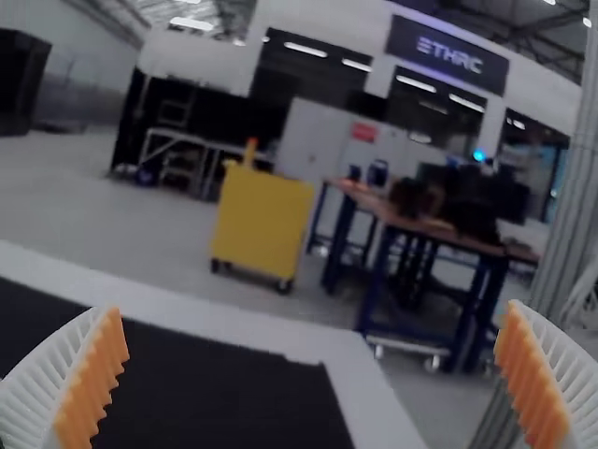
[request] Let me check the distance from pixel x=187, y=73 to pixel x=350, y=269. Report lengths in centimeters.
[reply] About 430.7 cm.
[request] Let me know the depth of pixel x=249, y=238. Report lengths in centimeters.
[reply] About 509.3 cm.
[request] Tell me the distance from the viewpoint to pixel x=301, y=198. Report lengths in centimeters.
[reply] About 501.4 cm.
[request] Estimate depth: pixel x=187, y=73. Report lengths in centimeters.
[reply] About 795.1 cm.
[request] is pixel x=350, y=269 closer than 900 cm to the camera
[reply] Yep.
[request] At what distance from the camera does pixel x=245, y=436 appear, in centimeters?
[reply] About 66.3 cm.
